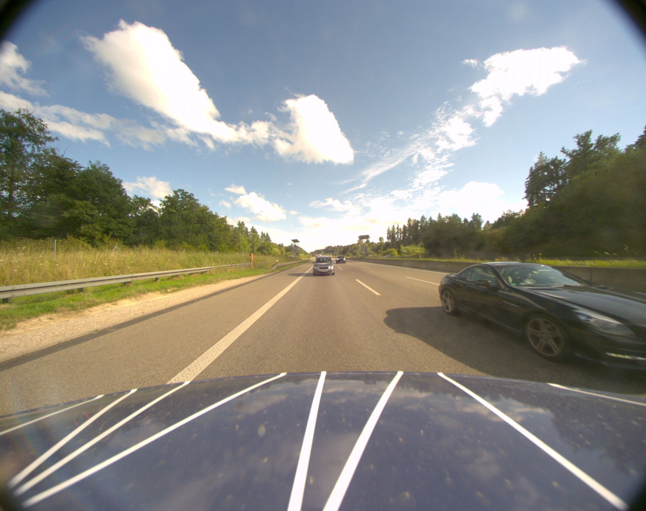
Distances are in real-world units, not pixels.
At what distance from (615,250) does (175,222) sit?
269 ft

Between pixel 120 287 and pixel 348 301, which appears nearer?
pixel 348 301

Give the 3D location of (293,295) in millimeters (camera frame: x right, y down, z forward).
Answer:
(-1353, 1648, 10085)

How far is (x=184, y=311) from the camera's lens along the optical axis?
24.5ft

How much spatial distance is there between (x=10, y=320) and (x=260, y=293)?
23.1ft

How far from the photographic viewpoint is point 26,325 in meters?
5.57

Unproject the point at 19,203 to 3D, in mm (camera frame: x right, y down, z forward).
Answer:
(-55403, -9773, 41194)

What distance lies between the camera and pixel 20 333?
17.4 feet

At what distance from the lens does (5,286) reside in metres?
7.94

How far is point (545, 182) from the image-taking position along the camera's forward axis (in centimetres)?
7787

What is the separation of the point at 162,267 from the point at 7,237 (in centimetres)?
2658

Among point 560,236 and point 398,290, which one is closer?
point 398,290

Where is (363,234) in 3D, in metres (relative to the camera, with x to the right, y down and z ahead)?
(10.86, -6.45, 63.06)

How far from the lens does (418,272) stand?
1982cm

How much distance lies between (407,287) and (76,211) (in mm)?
42343

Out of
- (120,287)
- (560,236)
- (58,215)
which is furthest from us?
(560,236)

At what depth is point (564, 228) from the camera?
33.1 meters

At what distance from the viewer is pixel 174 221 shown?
68662mm

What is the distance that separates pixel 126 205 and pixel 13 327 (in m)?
42.0

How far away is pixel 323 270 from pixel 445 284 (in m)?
12.6

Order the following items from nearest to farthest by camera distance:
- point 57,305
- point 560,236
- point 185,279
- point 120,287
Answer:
point 57,305
point 120,287
point 185,279
point 560,236

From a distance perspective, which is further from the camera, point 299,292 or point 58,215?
point 58,215

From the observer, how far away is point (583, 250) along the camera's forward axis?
95.1 feet
